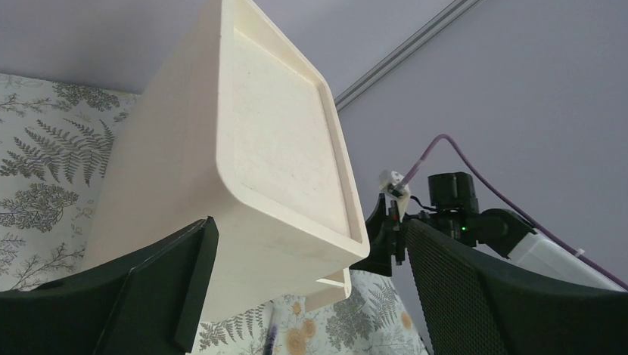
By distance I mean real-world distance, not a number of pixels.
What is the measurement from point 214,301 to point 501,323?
1.098ft

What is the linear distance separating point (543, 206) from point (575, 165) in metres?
0.101

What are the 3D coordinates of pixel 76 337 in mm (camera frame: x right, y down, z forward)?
(-46, 31, 62)

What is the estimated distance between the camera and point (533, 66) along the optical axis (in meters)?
0.677

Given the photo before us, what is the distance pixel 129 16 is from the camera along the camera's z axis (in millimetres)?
409

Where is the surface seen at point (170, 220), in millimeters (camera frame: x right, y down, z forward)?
(-99, 30, 223)

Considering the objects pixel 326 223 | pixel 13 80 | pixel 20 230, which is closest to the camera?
pixel 326 223

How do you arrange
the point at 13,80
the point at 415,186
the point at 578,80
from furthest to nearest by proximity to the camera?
the point at 415,186
the point at 578,80
the point at 13,80

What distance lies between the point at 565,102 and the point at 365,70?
1.445ft

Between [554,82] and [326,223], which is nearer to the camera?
[326,223]

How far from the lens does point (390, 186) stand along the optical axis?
509mm

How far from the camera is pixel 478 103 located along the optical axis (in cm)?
73.9

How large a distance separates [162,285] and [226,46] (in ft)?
0.735

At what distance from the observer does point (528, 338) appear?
6.3cm

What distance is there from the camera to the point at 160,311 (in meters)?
0.094

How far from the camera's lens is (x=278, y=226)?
0.230 m

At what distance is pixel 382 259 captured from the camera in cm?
54.3

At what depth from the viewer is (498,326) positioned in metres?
0.072

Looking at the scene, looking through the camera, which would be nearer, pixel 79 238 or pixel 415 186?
pixel 79 238

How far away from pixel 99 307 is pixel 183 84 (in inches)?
10.39

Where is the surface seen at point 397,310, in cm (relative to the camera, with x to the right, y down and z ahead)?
(19.9, 31.7, 76.5)

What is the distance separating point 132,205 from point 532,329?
1.014ft

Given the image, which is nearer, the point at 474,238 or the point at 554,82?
the point at 474,238
